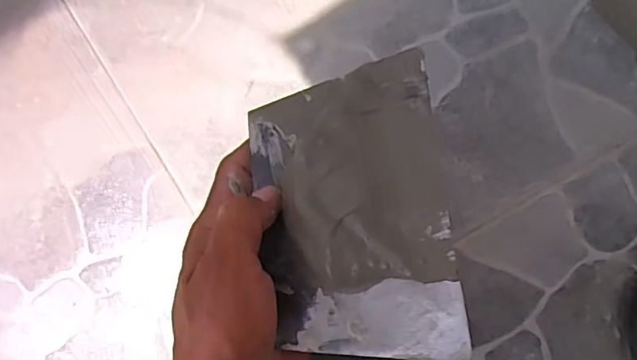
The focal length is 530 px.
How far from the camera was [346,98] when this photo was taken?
0.855ft

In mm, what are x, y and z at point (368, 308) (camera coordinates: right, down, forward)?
(22, 57, 239)

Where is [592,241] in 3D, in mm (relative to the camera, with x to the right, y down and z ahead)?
(228, 51, 453)

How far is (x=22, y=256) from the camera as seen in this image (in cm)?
51.1

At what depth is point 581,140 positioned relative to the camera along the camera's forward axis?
1.471 feet

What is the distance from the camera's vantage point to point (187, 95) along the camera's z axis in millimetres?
486

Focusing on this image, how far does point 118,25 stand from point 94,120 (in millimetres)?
92

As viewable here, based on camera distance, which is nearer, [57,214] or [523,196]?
[523,196]

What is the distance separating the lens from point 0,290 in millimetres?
514

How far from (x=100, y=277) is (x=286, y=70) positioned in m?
0.263

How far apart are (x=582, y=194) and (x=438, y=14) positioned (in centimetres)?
19.2

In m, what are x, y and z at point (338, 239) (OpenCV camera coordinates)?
(0.009, 0.026, 0.240)

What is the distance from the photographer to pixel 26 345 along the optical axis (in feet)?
1.681

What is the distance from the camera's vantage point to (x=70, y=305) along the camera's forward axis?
0.505 meters

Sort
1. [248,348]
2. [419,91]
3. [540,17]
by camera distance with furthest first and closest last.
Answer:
[540,17] → [419,91] → [248,348]

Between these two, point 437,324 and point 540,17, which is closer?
point 437,324

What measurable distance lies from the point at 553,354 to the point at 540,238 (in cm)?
10.0

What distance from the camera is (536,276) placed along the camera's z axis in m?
0.459

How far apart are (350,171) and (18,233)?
1.328 feet

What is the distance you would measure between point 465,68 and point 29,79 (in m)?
0.405

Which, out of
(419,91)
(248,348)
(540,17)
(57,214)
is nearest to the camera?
(248,348)

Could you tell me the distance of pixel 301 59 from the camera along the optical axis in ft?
1.545

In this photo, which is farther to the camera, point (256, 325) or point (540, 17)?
point (540, 17)
